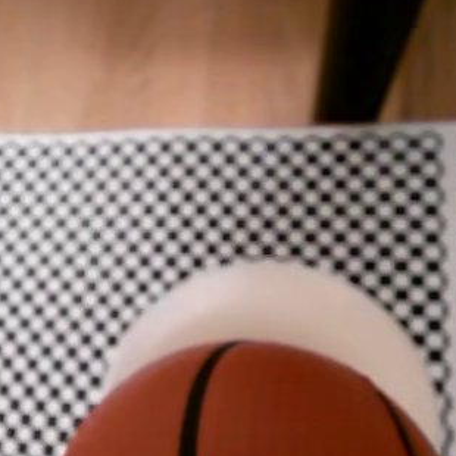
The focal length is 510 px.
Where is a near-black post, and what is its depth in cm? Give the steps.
Pixel: (369, 24)
Endpoints: (328, 20), (411, 33)
Span in pixels = sqrt((411 - 328)**2 + (33 - 20)**2) = 84 px
Actual span ~ 3.3 cm
Depth = focal length * actual span / span in pixels = 510 * 3.3 / 84 = 20.0 cm
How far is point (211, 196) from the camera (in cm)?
24.7
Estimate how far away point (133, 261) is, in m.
0.248
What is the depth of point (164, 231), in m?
0.248
